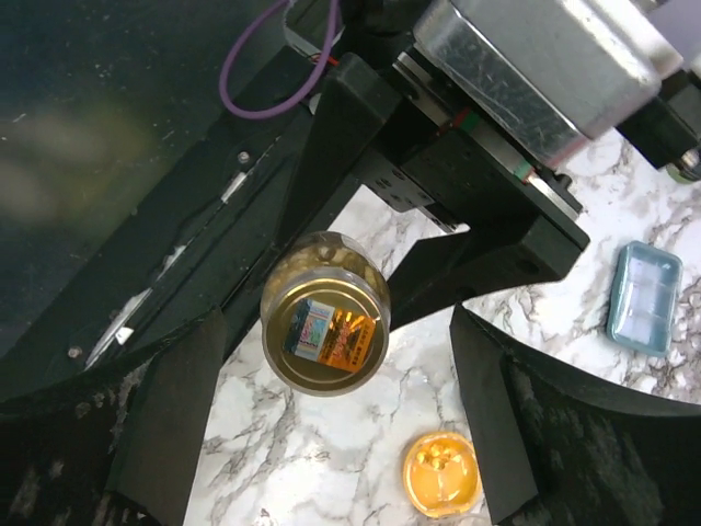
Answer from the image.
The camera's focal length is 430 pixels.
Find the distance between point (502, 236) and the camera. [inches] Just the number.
5.8
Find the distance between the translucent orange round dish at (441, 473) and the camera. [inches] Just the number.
15.6
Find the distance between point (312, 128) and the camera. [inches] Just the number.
5.6
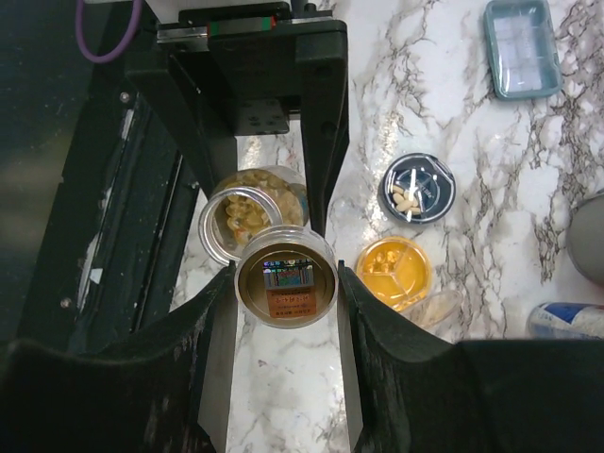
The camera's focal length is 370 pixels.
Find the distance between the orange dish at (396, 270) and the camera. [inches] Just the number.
15.0
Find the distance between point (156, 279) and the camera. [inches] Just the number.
15.9
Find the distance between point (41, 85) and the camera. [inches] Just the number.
17.1
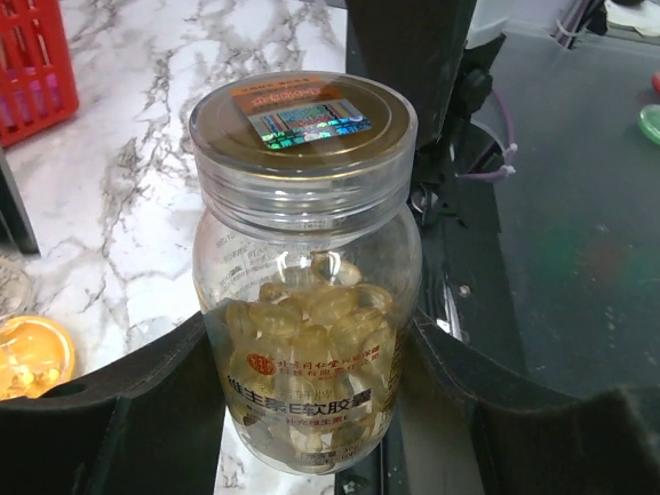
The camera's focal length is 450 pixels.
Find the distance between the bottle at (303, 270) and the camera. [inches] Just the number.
3.2
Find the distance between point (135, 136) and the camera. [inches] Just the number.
17.3
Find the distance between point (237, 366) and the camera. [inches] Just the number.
3.9
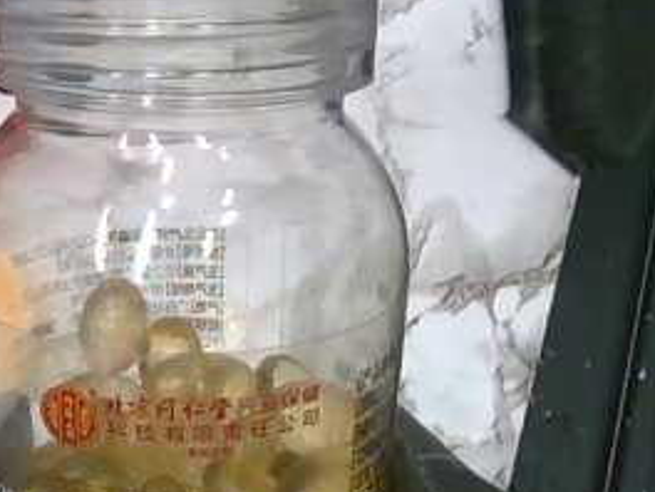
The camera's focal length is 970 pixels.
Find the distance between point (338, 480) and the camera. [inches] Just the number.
3.9
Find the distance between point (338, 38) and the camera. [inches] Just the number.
3.5
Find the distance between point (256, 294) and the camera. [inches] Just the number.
3.6
